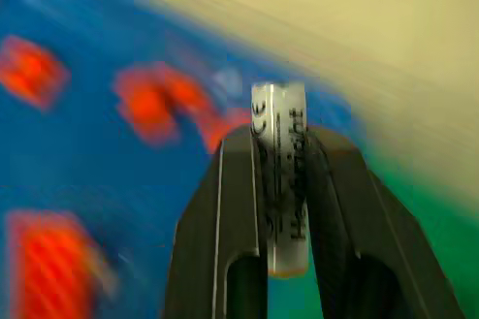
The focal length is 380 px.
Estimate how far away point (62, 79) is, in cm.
23.2
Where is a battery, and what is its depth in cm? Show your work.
Position in the image: (280, 167)
Edge pixels: (278, 85), (280, 276)
Apparent span = √((280 − 278)² + (276 − 85)²) = 191 px
Real span ≈ 4.5 cm
Depth = focal length × real span ÷ apparent span = 380 × 4.5 ÷ 191 = 9.0 cm
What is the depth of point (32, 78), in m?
0.234
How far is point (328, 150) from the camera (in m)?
0.077
